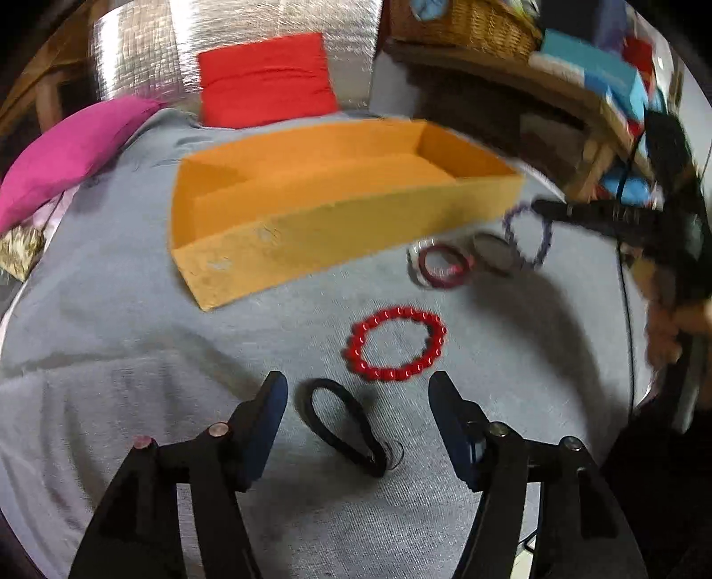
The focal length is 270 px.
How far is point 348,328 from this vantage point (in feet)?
0.615

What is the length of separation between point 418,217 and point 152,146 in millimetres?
530

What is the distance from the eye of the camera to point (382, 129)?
342mm

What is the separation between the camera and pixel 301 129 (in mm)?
292

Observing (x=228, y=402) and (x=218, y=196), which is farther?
(x=218, y=196)

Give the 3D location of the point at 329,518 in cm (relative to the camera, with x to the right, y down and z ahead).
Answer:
(-1.5, 11.6, 11.5)

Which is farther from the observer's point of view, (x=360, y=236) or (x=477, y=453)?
(x=360, y=236)

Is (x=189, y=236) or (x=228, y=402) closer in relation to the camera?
(x=228, y=402)

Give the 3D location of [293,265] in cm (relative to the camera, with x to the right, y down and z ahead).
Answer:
(-4.7, -3.0, 20.0)

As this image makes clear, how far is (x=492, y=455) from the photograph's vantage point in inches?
2.52

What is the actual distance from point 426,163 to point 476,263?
231 mm

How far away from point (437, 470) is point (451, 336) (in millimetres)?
94

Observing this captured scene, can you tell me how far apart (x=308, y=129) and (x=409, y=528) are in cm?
40.6

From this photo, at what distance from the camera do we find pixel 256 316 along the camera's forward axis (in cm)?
19.0

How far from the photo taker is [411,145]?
387 millimetres

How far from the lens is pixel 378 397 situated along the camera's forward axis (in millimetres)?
159

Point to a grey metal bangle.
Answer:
(494, 254)

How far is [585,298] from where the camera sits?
0.232m
